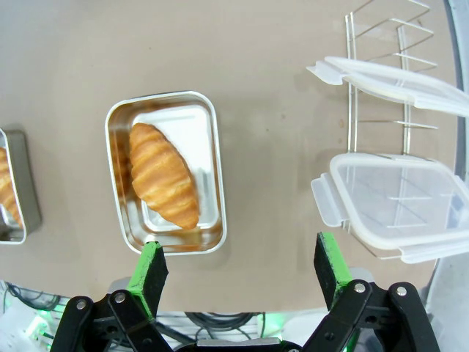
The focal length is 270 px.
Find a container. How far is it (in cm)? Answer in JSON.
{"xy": [183, 115], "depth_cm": 32.0}
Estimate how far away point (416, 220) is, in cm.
22.7
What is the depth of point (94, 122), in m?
0.33
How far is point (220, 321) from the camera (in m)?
0.55
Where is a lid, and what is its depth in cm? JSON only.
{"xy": [401, 202], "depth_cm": 24.8}
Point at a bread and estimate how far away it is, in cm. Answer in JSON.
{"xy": [163, 182], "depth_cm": 29.6}
